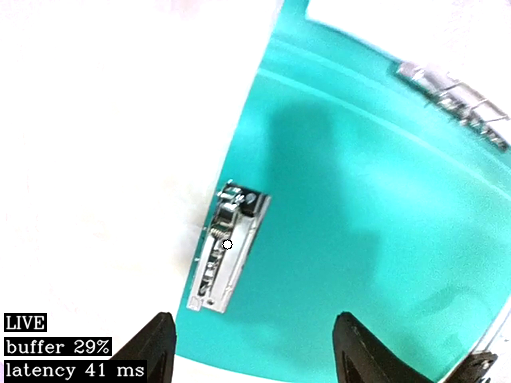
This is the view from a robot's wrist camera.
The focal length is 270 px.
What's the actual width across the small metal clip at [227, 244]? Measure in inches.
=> 1.2 in.
